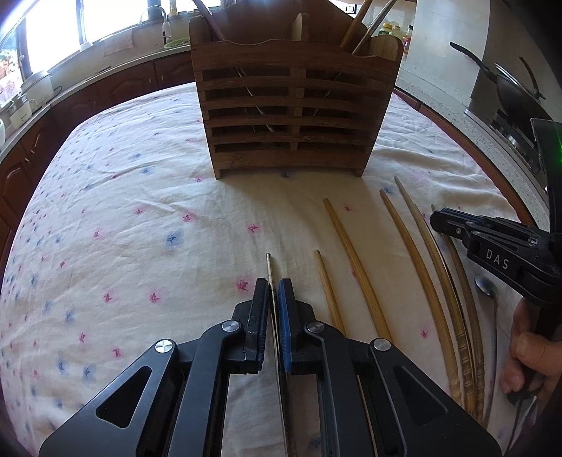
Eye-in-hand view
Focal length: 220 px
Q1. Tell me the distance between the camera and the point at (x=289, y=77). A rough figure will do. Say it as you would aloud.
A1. Twelve centimetres.

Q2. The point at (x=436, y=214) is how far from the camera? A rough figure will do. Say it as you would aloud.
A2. Fifteen centimetres.

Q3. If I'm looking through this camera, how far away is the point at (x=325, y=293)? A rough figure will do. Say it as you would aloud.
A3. Thirteen centimetres.

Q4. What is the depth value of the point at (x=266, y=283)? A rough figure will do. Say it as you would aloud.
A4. Twelve centimetres.

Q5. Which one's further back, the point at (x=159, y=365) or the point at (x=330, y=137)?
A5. The point at (x=330, y=137).

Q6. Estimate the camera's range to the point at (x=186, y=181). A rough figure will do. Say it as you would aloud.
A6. Eighteen centimetres.

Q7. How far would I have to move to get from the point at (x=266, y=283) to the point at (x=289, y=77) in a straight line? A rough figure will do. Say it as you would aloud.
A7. Thirteen centimetres.

